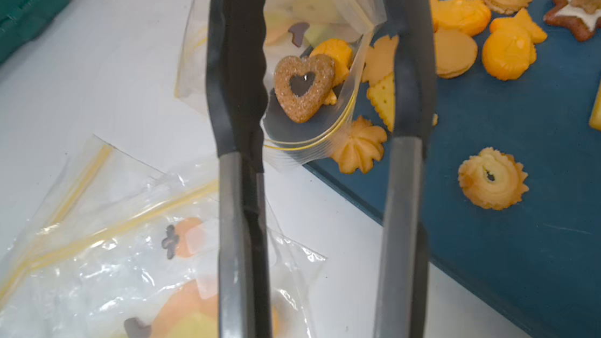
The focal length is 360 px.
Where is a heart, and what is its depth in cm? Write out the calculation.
Position in the image: (292, 74)
Edge pixels: (304, 58), (304, 121)
Size in pixels = 121 - 58 = 63 px
Actual size: about 4.3 cm
Depth = focal length * actual size / size in pixels = 360 * 4.3 / 63 = 24.6 cm
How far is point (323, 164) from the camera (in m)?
0.269
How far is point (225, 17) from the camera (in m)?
0.099
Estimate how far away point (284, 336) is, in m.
0.231
